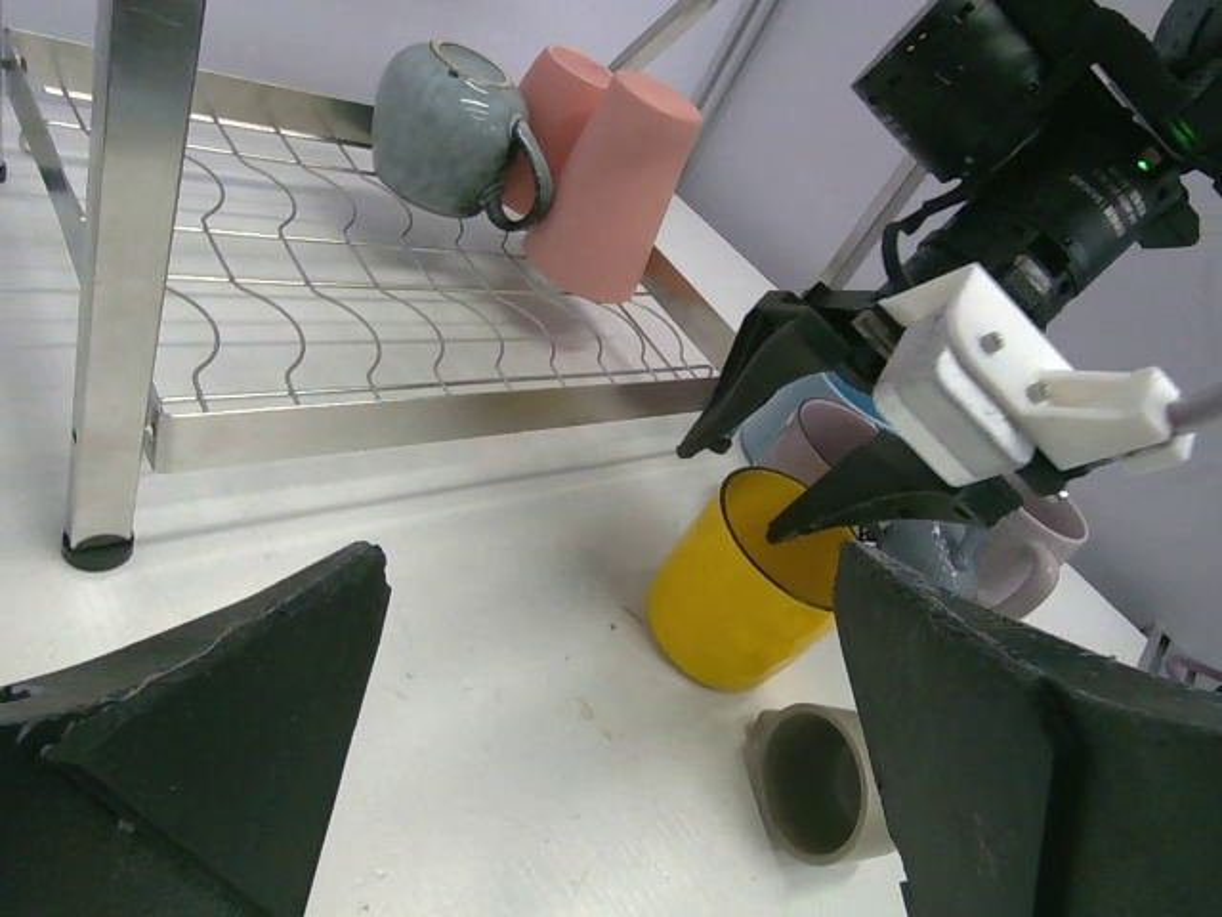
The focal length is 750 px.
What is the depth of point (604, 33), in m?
0.736
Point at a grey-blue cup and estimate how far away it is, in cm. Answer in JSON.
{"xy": [451, 128], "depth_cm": 44.9}
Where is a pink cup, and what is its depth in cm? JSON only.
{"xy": [592, 247], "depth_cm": 48.6}
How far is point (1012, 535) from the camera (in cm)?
50.7
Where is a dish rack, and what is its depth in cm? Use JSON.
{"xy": [277, 310], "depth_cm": 43.3}
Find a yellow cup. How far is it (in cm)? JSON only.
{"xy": [739, 602], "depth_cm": 34.3}
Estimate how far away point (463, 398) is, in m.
0.336
